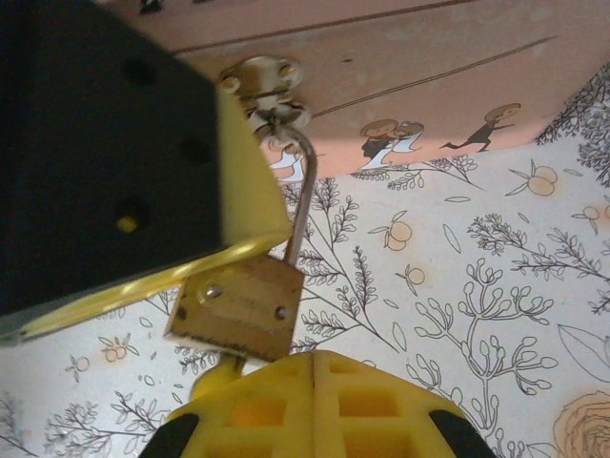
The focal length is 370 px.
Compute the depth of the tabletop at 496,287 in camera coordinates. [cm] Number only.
15.2

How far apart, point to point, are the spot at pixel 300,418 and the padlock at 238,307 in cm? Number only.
3.2

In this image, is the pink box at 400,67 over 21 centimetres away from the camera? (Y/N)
N

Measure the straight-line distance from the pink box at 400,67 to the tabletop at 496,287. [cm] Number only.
9.7

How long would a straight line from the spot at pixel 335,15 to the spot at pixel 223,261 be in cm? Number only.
6.5

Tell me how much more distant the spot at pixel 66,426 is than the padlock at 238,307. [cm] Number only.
6.2

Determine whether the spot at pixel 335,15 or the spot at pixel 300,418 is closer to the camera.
spot at pixel 300,418

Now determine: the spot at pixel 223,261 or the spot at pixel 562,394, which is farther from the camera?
spot at pixel 562,394

